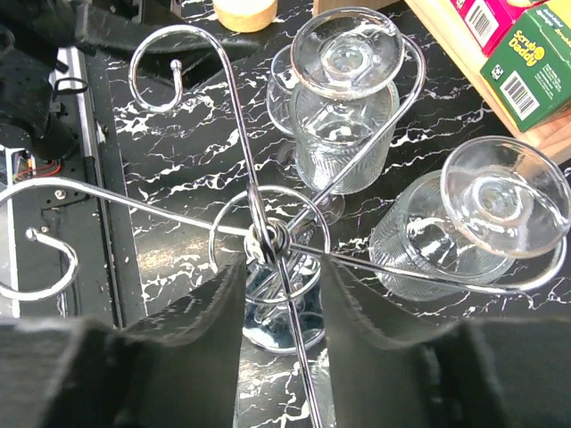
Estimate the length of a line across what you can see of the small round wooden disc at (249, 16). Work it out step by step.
Real size ≈ 9.7 cm
Endpoints: (218, 16), (275, 16)
Apparent size = 275 - 218 = 57 px
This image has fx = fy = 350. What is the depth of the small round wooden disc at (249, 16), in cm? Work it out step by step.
Depth = focal length · real size / apparent size = 350 · 9.7 / 57 = 59.6 cm
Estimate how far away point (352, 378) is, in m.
0.078
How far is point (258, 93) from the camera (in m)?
0.566
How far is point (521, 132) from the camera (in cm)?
29.8
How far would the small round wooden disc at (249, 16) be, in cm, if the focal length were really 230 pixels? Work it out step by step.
Depth = focal length · real size / apparent size = 230 · 9.7 / 57 = 39.1 cm
